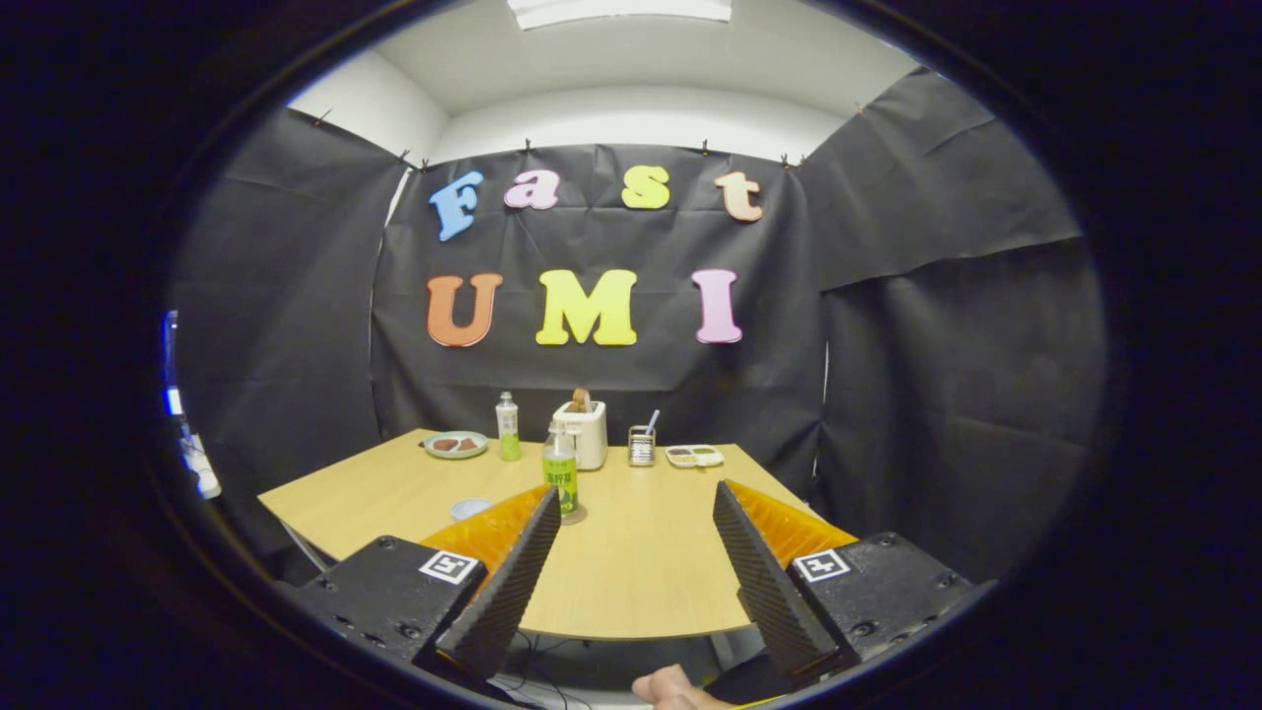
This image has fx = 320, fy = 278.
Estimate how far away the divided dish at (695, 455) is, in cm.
87.6
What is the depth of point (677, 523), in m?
0.504
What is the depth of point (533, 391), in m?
1.051
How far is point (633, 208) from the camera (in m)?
1.103
